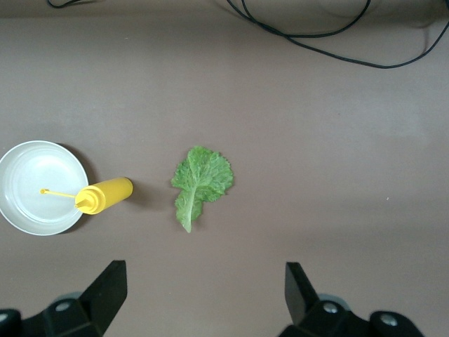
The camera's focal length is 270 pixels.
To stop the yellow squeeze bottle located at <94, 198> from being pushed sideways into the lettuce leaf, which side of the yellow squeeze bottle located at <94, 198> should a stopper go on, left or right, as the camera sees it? right
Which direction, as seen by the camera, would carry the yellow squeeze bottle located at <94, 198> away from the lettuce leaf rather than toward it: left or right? left
